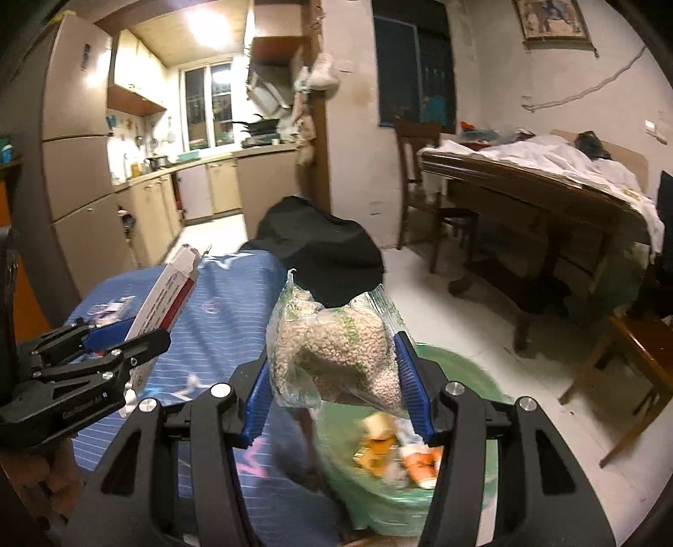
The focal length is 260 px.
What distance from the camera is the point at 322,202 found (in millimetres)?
1627

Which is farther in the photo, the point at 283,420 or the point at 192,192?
the point at 192,192

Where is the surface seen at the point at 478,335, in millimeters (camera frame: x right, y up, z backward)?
(616, -254, -1009)

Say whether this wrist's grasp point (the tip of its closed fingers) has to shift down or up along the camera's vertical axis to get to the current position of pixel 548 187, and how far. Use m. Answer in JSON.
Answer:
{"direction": "up", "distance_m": 0.249}

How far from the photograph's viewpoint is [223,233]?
8.000 feet

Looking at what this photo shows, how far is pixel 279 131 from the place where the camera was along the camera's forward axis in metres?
2.057

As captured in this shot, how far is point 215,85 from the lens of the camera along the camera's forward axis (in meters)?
2.505

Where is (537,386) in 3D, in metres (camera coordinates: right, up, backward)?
(0.762, -0.415, -0.706)

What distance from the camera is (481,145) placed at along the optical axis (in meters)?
1.380

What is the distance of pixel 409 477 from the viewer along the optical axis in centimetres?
26.9

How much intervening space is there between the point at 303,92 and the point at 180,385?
1597 millimetres

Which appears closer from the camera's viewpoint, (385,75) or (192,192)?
(385,75)

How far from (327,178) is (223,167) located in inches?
75.73

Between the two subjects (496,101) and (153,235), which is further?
(153,235)

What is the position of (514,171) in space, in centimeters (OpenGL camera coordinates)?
(45.2, 27.5, -51.2)

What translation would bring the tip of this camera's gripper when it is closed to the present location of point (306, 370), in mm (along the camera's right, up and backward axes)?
(-15, -2, 25)

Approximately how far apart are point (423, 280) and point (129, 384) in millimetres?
1466

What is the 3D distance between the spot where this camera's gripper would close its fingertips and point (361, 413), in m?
0.294

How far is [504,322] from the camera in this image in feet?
3.448

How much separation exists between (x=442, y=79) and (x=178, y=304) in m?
2.285

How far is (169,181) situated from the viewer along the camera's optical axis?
2164 millimetres

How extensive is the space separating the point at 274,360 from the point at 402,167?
1.734 meters

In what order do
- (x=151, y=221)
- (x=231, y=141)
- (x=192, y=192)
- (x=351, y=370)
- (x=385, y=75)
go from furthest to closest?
(x=231, y=141)
(x=192, y=192)
(x=151, y=221)
(x=385, y=75)
(x=351, y=370)

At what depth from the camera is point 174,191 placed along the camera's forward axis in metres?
2.562

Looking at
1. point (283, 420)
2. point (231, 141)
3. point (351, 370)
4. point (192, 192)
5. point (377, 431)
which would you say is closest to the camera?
point (351, 370)

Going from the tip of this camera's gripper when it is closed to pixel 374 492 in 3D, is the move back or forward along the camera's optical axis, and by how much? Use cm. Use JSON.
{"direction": "forward", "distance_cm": 4.9}

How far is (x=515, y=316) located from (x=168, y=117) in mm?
4167
